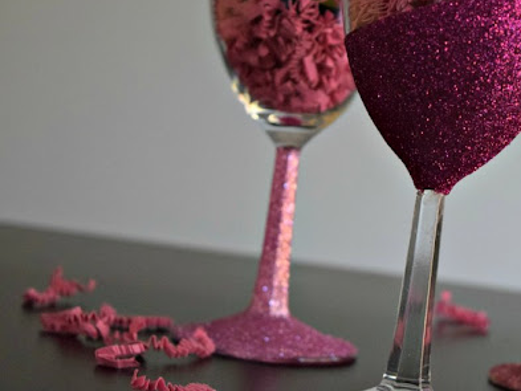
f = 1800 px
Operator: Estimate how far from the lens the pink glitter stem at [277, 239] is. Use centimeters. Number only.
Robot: 67.0
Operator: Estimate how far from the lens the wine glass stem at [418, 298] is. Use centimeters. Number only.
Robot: 54.3
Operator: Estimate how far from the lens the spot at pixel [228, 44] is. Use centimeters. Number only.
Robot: 64.9
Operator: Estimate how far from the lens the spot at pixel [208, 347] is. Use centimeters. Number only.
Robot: 61.1
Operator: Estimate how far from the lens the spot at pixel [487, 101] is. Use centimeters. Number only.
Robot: 53.7
